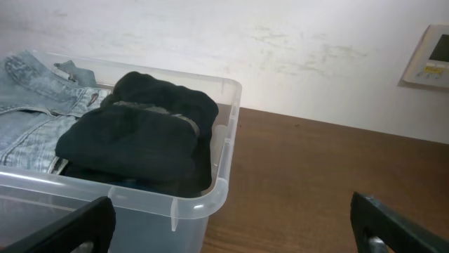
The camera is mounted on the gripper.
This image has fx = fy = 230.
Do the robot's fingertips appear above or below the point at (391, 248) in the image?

above

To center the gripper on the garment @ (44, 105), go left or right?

left

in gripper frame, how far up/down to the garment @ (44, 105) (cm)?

down by 3 centimeters

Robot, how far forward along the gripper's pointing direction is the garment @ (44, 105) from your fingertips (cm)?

21 centimeters

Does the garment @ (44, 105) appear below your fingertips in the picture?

no

